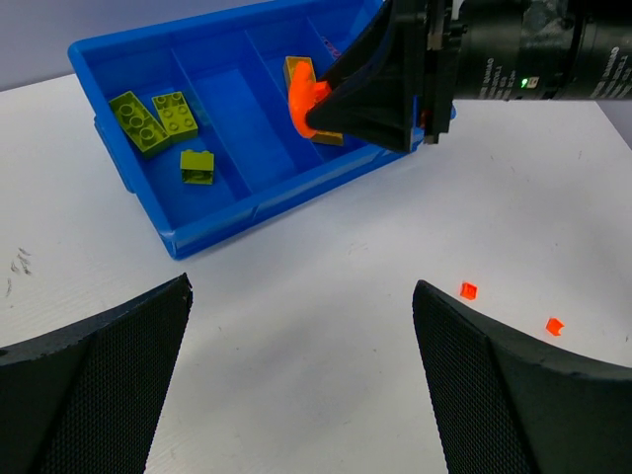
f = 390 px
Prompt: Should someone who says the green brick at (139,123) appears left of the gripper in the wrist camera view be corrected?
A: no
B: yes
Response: A

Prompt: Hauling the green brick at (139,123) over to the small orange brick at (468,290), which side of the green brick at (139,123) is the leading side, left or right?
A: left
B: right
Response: B

